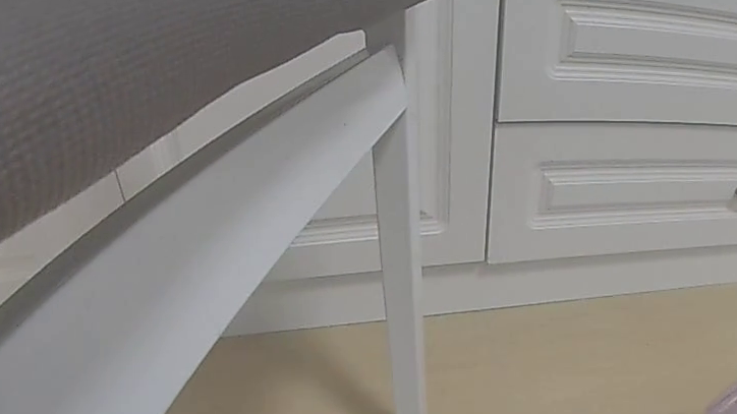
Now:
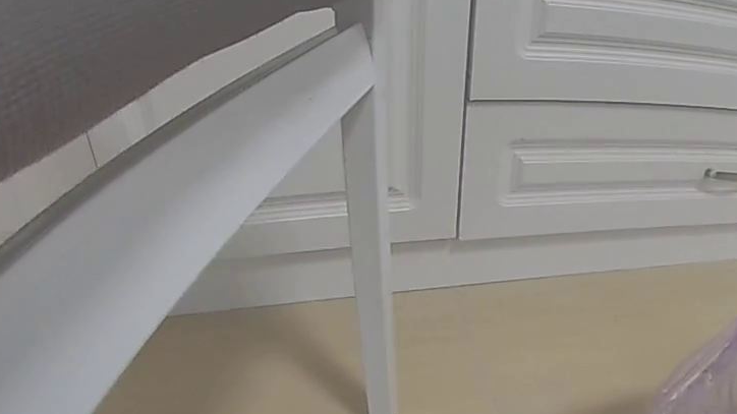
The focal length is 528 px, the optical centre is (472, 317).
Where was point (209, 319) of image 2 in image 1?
[233, 344]
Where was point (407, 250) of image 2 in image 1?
[438, 274]
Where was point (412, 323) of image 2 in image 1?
[441, 349]
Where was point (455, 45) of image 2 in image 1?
[483, 66]
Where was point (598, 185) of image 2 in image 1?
[628, 206]
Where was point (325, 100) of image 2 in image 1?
[358, 126]
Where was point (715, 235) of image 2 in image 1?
out of view
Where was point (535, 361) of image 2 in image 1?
[567, 387]
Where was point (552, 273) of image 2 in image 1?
[581, 295]
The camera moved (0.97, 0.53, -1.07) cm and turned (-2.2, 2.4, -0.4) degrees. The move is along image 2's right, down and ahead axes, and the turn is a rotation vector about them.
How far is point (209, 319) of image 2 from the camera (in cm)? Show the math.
Match in image 1: (233, 344)
Lens distortion: too large to triangulate
Depth ≈ 63.7 cm
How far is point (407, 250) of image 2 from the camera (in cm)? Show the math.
Match in image 1: (438, 274)
Lens distortion: small
With the camera's turn undone = (438, 274) rotated by (2.2, -2.4, 0.4) degrees = (416, 253)
Parallax in x = 416 - 407 = 9 px, too small to triangulate
Depth ≈ 66.5 cm
